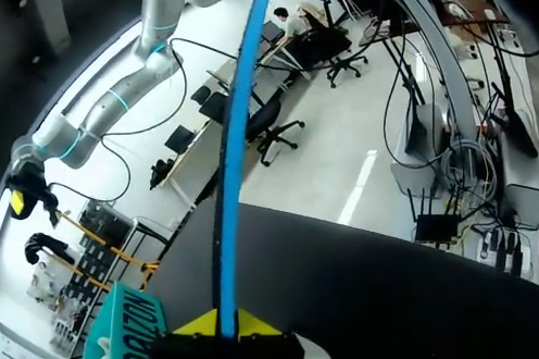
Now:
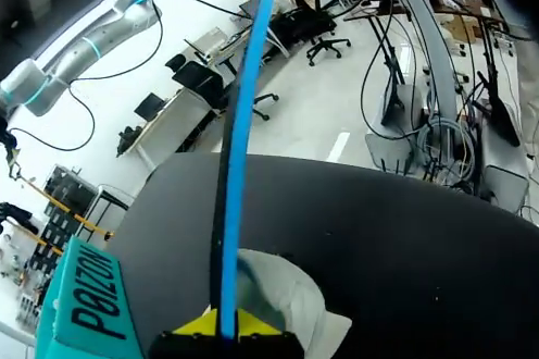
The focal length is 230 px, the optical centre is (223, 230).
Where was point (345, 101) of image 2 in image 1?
[368, 124]
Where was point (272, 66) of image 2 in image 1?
[295, 91]
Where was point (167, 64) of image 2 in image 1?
[193, 97]
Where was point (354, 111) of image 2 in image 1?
[378, 135]
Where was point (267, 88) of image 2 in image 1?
[293, 115]
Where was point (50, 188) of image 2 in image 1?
[85, 220]
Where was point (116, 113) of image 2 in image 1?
[147, 147]
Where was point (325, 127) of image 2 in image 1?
[352, 153]
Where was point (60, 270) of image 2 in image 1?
[107, 314]
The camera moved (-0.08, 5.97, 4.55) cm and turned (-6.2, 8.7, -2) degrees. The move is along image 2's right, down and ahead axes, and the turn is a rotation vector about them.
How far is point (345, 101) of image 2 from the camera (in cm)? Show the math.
Same point in image 1: (368, 124)
Lens distortion: too large to triangulate
Depth: about 141.9 cm
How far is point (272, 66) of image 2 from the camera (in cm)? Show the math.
Same point in image 1: (295, 91)
Lens distortion: too large to triangulate
Depth: about 291.6 cm
